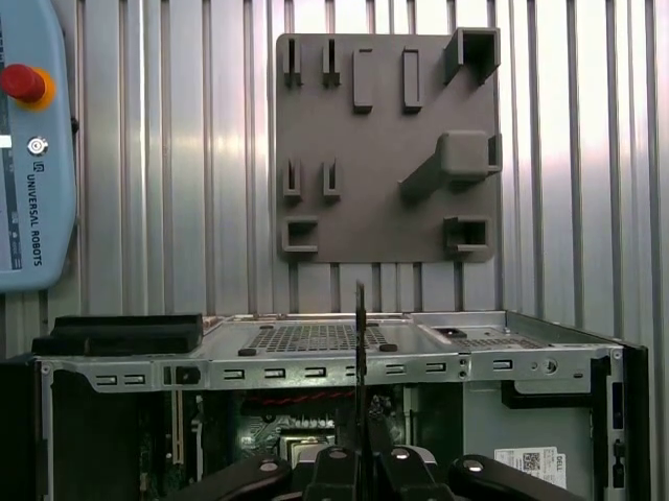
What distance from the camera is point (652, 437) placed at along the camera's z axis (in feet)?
1.320

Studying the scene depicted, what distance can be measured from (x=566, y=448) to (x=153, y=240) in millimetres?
363

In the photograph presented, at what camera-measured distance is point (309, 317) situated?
379 mm

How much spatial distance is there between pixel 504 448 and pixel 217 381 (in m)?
0.170

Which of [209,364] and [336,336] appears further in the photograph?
[336,336]

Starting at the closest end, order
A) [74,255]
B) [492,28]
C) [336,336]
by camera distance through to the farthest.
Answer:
1. [336,336]
2. [492,28]
3. [74,255]

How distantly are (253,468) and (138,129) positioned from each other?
1.217 feet

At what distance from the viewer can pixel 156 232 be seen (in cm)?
38.8

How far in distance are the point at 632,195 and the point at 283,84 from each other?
355mm

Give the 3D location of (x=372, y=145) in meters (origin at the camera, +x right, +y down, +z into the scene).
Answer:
(0.037, -0.104, 0.390)

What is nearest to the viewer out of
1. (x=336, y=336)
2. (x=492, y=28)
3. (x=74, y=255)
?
(x=336, y=336)

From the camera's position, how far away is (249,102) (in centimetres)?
39.2

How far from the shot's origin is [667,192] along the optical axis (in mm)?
402

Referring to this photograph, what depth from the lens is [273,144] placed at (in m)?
0.392

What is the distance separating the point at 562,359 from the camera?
23.0 centimetres

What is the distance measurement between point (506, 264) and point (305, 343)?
9.19 inches

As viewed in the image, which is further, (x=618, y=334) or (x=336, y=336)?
(x=618, y=334)

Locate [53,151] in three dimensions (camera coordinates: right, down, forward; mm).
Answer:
(-239, -90, 351)

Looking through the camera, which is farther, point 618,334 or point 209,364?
point 618,334

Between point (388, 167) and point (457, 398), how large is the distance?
221 millimetres

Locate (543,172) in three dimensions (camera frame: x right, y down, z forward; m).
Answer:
(0.203, -0.081, 0.399)

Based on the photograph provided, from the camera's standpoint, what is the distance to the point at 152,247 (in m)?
0.387

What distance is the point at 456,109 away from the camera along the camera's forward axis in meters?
0.393
